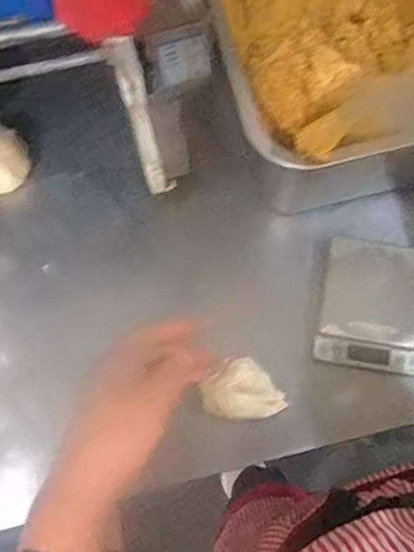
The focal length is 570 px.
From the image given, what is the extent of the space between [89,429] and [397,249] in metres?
0.351

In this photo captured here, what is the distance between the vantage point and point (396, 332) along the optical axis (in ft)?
1.748

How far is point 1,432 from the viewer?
56.3cm

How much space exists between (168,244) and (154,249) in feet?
0.053

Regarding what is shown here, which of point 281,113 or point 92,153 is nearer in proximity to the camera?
point 281,113

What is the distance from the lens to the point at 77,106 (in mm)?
611

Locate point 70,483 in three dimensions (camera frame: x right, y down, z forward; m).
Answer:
(-0.080, 0.123, 0.334)

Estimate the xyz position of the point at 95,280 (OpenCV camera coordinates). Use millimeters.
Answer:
(-115, 6, 600)

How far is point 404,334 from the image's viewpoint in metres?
0.534

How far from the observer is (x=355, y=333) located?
1.759 feet

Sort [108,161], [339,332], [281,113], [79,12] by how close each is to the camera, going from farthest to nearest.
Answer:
[108,161] > [339,332] > [281,113] > [79,12]

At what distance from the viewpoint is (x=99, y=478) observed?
34.0 centimetres

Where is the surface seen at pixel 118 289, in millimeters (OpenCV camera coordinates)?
(-93, 15, 606)

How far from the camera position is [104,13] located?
291mm

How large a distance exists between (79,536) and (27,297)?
300 mm

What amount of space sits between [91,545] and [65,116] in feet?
1.439

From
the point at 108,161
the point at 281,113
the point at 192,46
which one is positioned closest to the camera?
the point at 192,46

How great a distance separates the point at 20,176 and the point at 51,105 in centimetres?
8.2

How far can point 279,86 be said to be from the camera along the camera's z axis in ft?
1.532

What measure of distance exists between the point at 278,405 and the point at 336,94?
27.7 centimetres

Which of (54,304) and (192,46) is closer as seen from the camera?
(192,46)

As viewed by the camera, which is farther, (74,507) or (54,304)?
(54,304)

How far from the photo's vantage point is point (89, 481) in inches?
13.30
